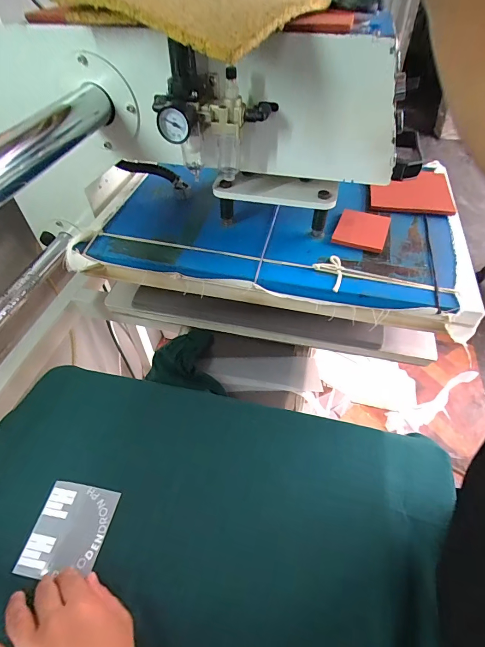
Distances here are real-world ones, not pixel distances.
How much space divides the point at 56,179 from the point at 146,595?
0.62 meters

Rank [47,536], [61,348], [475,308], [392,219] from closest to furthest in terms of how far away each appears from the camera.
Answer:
1. [47,536]
2. [475,308]
3. [392,219]
4. [61,348]

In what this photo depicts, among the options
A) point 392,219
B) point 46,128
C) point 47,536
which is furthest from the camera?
point 392,219

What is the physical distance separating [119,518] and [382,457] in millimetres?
330

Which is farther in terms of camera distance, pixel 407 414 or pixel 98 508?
pixel 407 414

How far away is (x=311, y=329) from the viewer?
59.5cm

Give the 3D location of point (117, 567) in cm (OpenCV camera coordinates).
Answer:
(-13.2, 25.8, 37.1)

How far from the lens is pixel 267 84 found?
447 mm

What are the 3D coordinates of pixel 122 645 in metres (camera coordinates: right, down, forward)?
(-0.100, 0.269, 0.294)

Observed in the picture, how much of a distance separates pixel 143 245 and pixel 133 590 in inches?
17.42

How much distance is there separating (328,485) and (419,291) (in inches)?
11.09

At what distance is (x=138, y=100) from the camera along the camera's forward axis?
1.576ft

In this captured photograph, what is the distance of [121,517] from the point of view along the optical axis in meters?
0.41

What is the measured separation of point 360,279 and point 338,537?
32.8cm

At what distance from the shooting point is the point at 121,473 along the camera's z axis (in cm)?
44.0

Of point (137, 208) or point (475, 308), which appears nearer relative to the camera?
point (475, 308)

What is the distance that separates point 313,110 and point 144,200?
0.33 meters

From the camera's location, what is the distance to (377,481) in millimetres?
433

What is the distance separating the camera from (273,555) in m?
0.40

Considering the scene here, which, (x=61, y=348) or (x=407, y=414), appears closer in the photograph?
(x=61, y=348)

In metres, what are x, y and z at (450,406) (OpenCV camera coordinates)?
(0.849, 0.337, 1.431)

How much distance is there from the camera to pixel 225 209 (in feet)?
1.89

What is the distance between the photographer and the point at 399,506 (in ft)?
1.37
